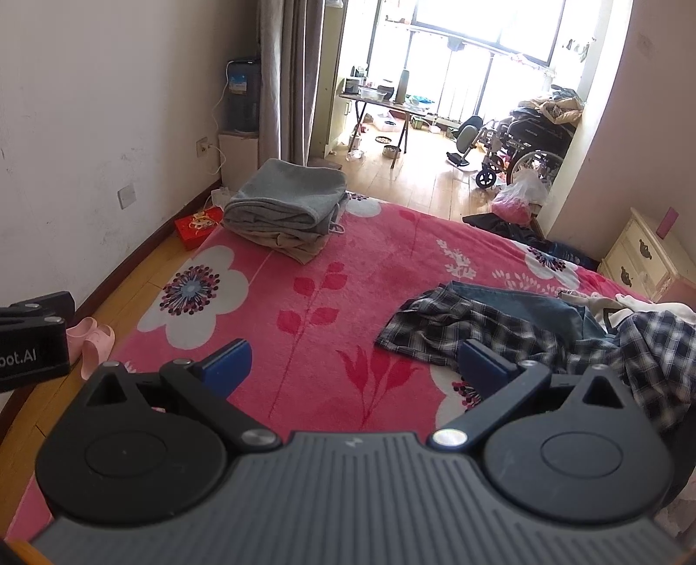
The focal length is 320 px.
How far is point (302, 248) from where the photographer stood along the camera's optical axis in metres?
0.673

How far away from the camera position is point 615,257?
1.364m

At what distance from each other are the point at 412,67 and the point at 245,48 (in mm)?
1936

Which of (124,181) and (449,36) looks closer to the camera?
(124,181)

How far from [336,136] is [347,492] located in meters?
2.467

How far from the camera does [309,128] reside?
5.664 feet

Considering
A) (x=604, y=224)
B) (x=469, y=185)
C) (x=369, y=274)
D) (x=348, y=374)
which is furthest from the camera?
(x=469, y=185)

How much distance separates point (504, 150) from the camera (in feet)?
6.661

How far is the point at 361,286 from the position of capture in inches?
25.58

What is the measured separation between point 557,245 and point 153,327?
6.370 ft

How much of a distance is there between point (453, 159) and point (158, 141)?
1.975 metres

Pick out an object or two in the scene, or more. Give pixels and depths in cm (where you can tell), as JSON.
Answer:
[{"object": "cream nightstand", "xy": [644, 257]}, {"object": "pink flowered blanket", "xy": [331, 296], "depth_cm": 61.9}, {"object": "rumpled checked shirt", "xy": [470, 330], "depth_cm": 58.6}]

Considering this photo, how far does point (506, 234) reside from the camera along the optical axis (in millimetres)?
1170

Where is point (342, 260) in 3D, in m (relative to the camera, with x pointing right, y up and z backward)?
(-0.023, 0.034, -0.694)

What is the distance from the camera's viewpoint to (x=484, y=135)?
2086 millimetres

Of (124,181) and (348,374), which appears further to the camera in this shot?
(124,181)

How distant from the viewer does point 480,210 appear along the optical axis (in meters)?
1.971

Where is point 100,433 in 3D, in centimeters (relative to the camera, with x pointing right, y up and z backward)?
(-5.4, -3.3, -4.7)
